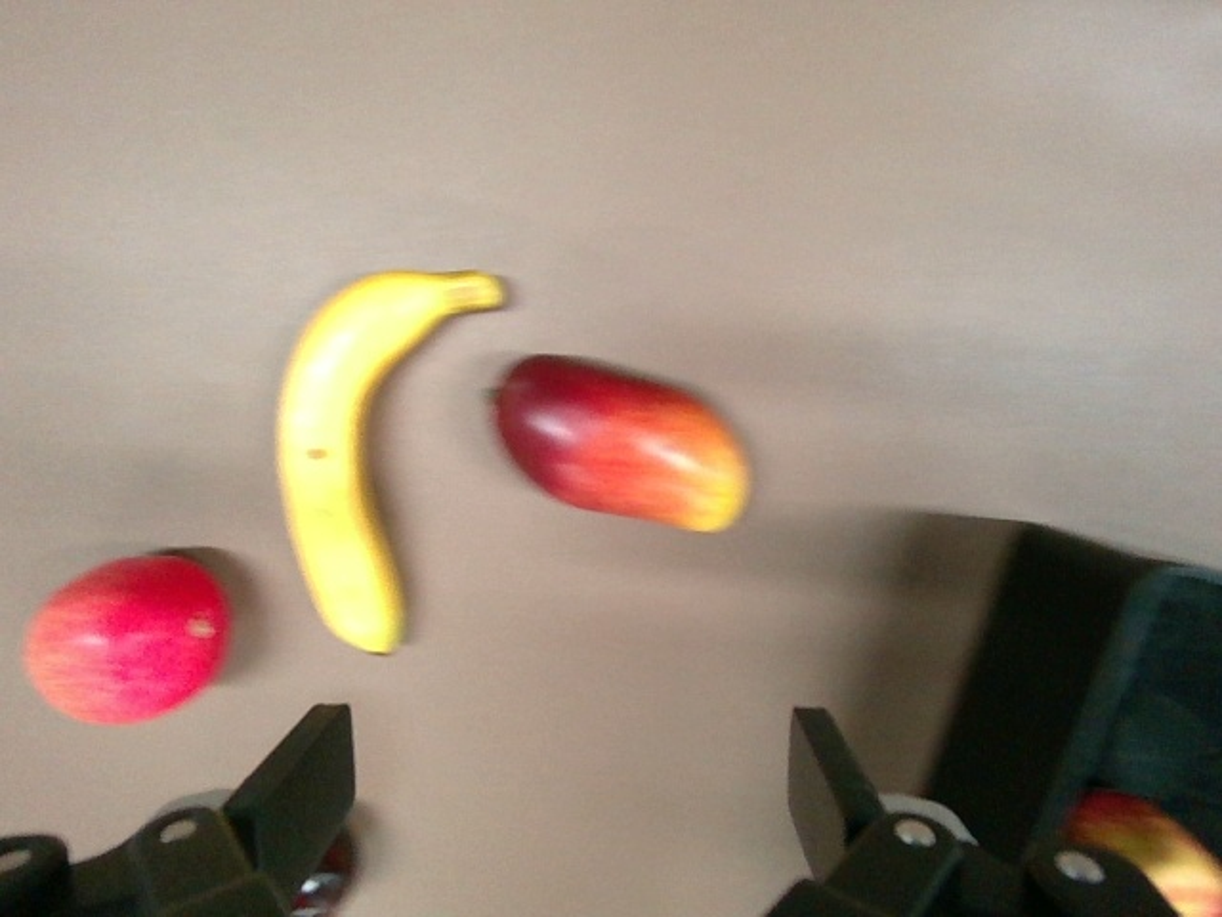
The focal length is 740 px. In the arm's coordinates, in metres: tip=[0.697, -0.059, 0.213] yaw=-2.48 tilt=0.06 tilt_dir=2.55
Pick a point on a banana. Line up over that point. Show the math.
Banana: pixel (379, 316)
Spot straight below the gripper: (589, 529)
Gap right in the image ≈ -0.089 m
Gap up in the image ≈ 0.106 m
Image right, in the arm's axes = (cos(yaw), sin(yaw)) = (cos(-2.48), sin(-2.48)) = (-0.789, -0.614)
Image up, in the arm's axes = (-sin(yaw), cos(yaw)) = (0.614, -0.789)
Move = gap right * image right + gap up * image up = -0.089 * (-0.789, -0.614) + 0.106 * (0.614, -0.789) = (0.135, -0.029) m
Target = tip + move = (0.697, -0.059) + (0.135, -0.029) = (0.832, -0.088) m
Distance to move = sqrt(0.135^2 + (-0.029)^2) = 0.138 m
Lined up before the move (within 0.02 m)? 0.138 >= 0.02, so no
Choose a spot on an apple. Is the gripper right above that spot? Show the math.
Apple: pixel (128, 640)
Spot straight below the gripper: (589, 529)
Gap right in the image ≈ -0.199 m
Gap up in the image ≈ -0.031 m
Image right, in the arm's axes = (cos(yaw), sin(yaw)) = (cos(-2.48), sin(-2.48)) = (-0.789, -0.614)
Image up, in the arm's axes = (-sin(yaw), cos(yaw)) = (0.614, -0.789)
Move = gap right * image right + gap up * image up = -0.199 * (-0.789, -0.614) + (-0.031) * (0.614, -0.789) = (0.138, 0.147) m
Target = tip + move = (0.697, -0.059) + (0.138, 0.147) = (0.835, 0.088) m
Distance to move = sqrt(0.138^2 + 0.147^2) = 0.202 m
Lined up (within 0.02 m)? 0.202 >= 0.02, so no
